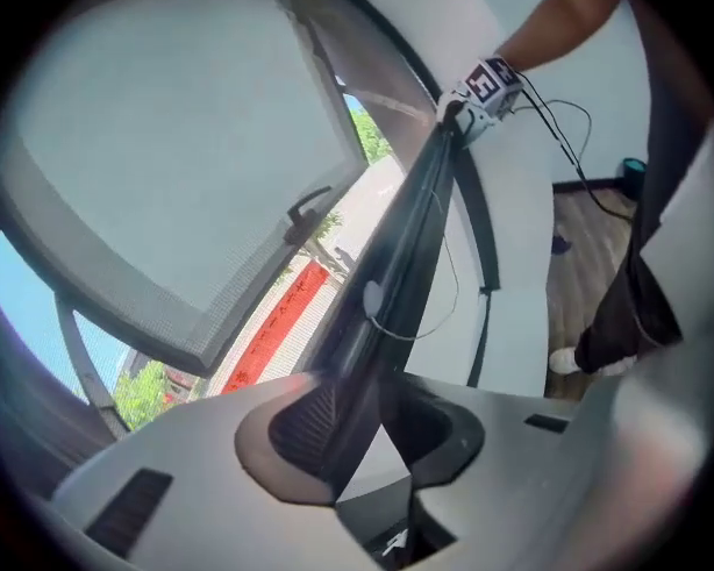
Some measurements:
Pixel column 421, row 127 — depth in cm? 42.5
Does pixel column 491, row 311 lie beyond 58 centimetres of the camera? yep
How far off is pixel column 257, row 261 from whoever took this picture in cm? 36.9
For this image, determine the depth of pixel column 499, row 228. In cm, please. 59.1
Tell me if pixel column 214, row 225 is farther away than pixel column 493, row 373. nope
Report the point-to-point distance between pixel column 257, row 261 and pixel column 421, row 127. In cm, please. 62.8
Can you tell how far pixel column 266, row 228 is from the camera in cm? 37.2
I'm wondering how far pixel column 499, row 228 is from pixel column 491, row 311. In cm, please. 46.0
